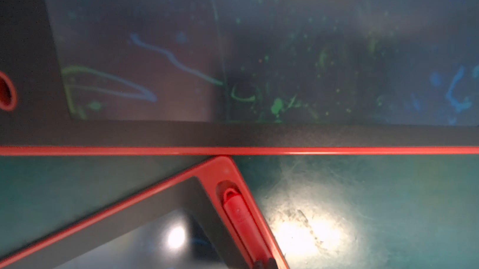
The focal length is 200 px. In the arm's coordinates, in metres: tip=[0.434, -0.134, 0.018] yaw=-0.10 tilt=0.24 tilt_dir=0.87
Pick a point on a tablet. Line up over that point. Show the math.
Tablet: pixel (185, 56)
Where the gripper would land: (264, 260)
Offset right in the image: about -0.029 m
Offset up in the image: about 0.085 m
Image right, in the arm's axes = (cos(yaw), sin(yaw)) = (cos(-0.10), sin(-0.10)) = (0.995, -0.100)
Image up, in the arm's axes = (-sin(yaw), cos(yaw)) = (0.100, 0.995)
Move = offset right * image right + offset up * image up = -0.029 * (0.995, -0.100) + 0.085 * (0.100, 0.995) = (-0.020, 0.087) m
Target = tip + move = (0.434, -0.134) + (-0.020, 0.087) = (0.414, -0.047) m
Distance to move = sqrt((-0.020)^2 + 0.087^2) = 0.089 m
Already lined up (within 0.02 m)? 0.089 >= 0.02, so no
